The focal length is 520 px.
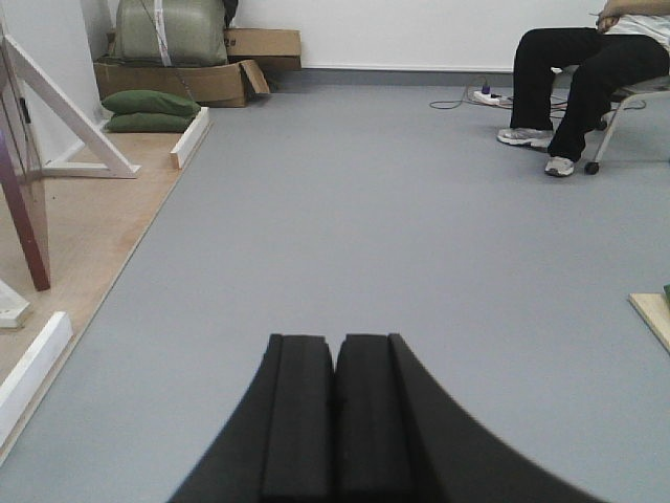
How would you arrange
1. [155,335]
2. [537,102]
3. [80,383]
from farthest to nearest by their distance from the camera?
[537,102]
[155,335]
[80,383]

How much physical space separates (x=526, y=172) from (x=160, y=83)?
2113mm

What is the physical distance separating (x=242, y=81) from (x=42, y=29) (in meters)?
1.154

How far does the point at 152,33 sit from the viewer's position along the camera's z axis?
9.629 feet

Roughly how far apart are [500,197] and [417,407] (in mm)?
2214

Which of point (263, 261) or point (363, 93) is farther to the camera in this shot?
point (363, 93)

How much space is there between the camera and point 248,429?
4.09 inches

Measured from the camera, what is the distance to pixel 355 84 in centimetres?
368.1

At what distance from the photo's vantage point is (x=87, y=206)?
2026 millimetres

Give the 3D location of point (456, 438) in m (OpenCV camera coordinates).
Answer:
(0.023, 0.038, 0.097)

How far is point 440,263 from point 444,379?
0.544 metres

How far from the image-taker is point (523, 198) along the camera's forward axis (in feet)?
7.238

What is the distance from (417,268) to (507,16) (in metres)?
2.429

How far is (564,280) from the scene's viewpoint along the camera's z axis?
1.698m

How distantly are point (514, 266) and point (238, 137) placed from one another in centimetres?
162.2

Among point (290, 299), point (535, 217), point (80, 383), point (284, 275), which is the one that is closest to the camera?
point (80, 383)

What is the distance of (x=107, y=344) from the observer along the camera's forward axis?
4.584ft

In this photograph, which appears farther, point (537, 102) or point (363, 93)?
point (363, 93)

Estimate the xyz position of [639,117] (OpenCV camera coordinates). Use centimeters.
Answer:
(184.7, -69.8, 316.1)

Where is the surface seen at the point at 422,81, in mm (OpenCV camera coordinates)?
(621, -1073, 3664)

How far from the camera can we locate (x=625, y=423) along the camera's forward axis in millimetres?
1206

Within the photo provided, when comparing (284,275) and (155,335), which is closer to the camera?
(155,335)

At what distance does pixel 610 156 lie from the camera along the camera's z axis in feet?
8.616
